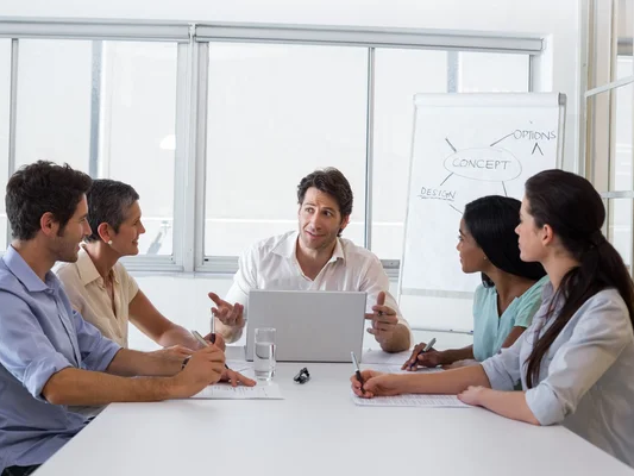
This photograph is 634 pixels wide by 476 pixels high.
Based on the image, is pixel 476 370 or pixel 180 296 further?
pixel 180 296

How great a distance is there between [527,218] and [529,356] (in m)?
0.34

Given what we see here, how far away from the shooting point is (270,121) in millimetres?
4351

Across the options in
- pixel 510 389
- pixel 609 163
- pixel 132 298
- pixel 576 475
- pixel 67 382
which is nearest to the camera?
pixel 576 475

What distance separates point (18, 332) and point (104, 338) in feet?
1.55

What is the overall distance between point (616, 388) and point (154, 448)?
1034 mm

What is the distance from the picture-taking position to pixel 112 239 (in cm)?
241

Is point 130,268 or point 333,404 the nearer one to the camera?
point 333,404

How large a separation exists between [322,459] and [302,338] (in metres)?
0.98

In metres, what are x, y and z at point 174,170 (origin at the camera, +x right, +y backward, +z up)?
(-0.82, -4.32, 0.39)

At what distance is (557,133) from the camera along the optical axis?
12.1 ft

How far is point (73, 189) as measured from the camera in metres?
1.92

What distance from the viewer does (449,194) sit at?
381 centimetres

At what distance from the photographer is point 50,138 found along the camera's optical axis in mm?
4300

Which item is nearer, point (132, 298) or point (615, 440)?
point (615, 440)

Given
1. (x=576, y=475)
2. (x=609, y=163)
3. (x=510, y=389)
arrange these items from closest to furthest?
(x=576, y=475) → (x=510, y=389) → (x=609, y=163)

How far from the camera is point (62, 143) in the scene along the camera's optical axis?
4296 mm

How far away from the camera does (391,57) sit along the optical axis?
4375 millimetres

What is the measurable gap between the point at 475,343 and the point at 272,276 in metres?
0.84

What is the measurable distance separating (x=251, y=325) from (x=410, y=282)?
182 cm

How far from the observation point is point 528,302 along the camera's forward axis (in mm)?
2184

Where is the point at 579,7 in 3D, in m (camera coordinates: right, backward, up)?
(1.38, -3.95, 1.21)

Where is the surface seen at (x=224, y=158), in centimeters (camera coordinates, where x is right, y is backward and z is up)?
(-54, -434, 46)
